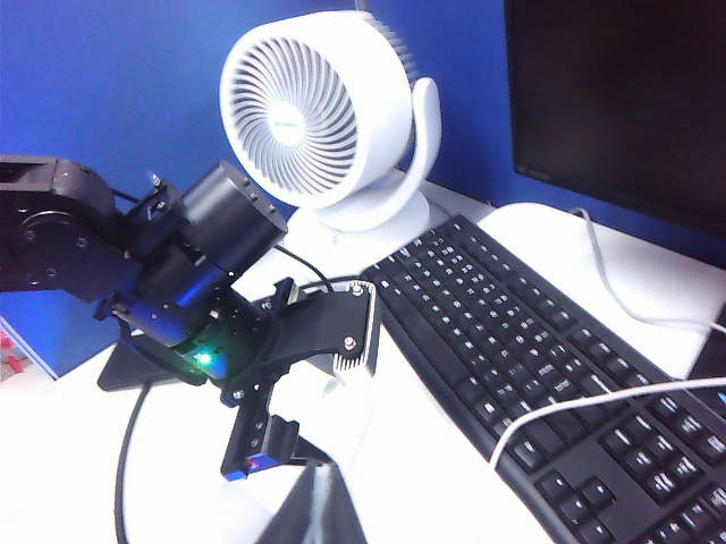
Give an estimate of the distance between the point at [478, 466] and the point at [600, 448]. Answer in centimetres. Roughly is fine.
9 cm

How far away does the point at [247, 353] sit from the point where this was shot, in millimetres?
346 mm.

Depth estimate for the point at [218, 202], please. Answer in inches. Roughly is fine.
It's roughly 12 in from the lens.

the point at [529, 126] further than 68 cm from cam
No

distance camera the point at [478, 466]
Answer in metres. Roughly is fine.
About 0.41 m.

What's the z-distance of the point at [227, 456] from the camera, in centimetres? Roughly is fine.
It's about 33 cm away.

